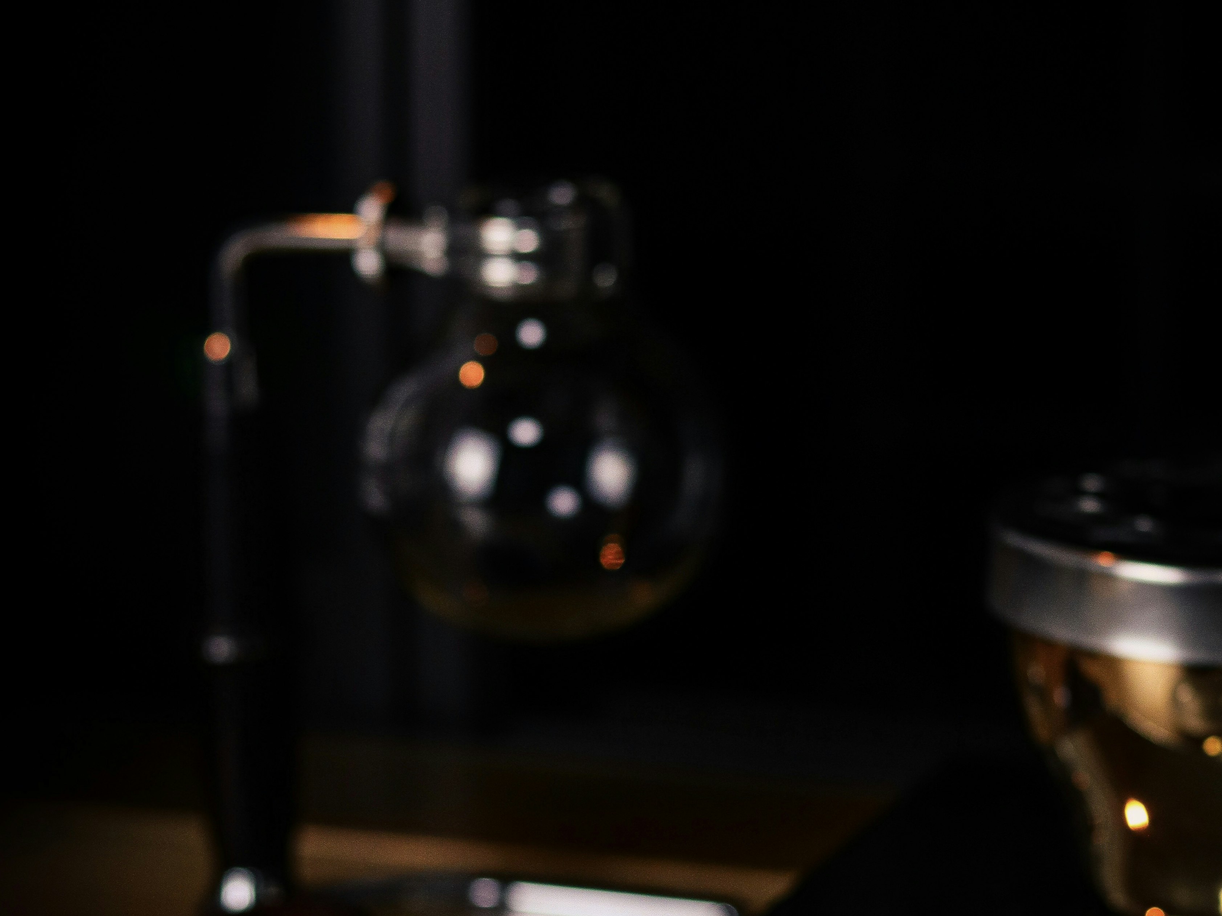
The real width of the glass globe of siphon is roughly 99mm.
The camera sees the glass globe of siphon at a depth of 958mm.
